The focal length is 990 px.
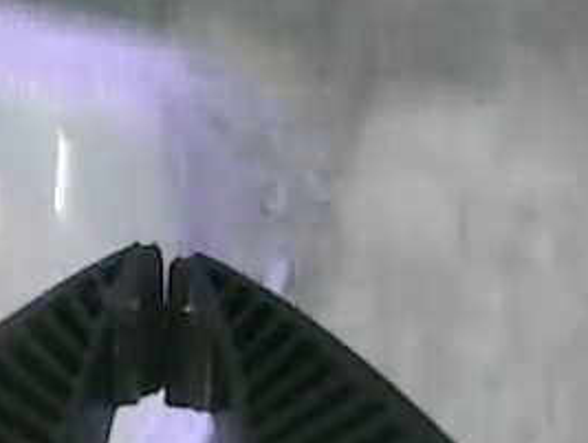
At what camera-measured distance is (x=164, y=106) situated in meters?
0.150

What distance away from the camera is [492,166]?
0.519 ft

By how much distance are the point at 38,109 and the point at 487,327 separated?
0.279 ft

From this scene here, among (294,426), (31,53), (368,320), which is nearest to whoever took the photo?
(294,426)

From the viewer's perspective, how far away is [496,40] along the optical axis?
14.6cm

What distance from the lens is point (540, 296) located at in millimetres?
173

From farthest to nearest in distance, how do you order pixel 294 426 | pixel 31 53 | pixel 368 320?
pixel 368 320, pixel 31 53, pixel 294 426

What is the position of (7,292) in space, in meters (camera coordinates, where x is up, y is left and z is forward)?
(-0.012, 0.049, 0.169)

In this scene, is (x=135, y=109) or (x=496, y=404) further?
(x=496, y=404)

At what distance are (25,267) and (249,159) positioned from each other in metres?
0.043

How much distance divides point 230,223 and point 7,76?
0.140ft

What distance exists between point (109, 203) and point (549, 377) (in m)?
0.084

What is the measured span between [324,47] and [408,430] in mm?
66

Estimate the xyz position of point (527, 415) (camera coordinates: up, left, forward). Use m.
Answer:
(-0.035, -0.042, 0.188)

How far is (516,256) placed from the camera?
6.62 inches

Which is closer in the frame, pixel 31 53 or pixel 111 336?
pixel 111 336

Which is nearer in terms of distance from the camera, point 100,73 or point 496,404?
point 100,73

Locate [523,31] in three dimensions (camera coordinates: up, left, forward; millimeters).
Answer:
(28, -34, 146)

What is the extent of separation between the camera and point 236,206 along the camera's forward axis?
161 millimetres

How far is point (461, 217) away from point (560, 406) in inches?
1.82

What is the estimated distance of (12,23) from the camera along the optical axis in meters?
0.142

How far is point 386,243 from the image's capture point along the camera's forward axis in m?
0.166

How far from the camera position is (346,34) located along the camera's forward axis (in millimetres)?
145
